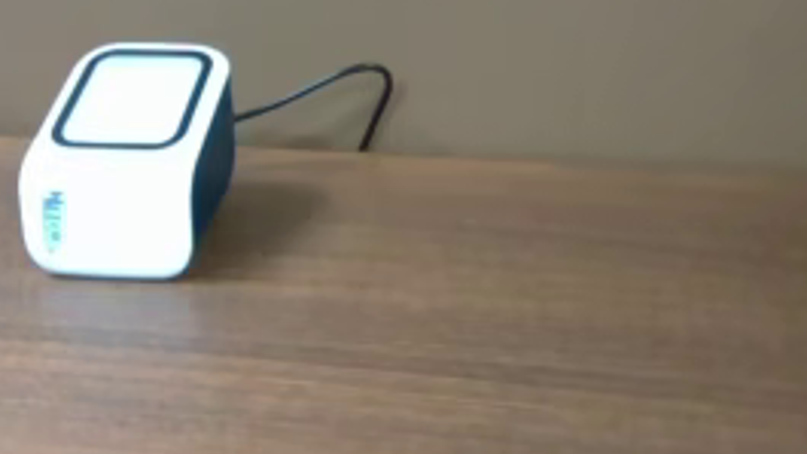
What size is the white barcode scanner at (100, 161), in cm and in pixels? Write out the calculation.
Real size ≈ 10.4 cm
Edges: (25, 161), (232, 161)
Size in the image = 232 - 25 = 207 px
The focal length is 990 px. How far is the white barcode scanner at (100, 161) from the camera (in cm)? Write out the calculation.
Distance = focal length × real size / size in the image = 990 × 10.4 / 207 = 49.7 cm
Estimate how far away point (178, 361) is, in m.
0.44
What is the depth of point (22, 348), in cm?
44.6
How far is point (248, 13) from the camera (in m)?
0.61
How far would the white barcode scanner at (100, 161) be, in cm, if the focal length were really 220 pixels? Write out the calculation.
Distance = focal length × real size / size in the image = 220 × 10.4 / 207 = 11.1 cm
